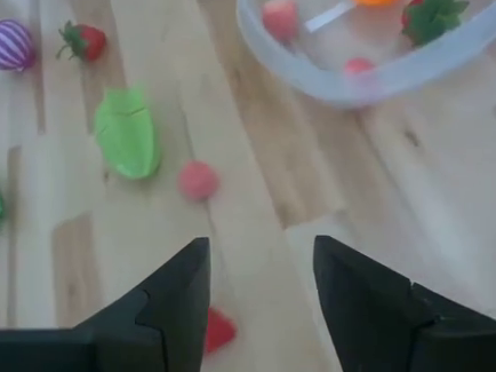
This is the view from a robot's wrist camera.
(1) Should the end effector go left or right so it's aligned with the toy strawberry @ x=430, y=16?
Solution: right
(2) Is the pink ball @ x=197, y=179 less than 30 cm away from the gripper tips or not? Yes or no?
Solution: yes
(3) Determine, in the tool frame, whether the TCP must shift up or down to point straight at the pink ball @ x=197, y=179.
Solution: down
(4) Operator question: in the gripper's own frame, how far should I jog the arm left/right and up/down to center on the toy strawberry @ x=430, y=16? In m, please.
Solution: 0.123 right and 0.075 up
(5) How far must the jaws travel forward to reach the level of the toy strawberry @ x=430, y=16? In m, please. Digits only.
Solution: 0.172
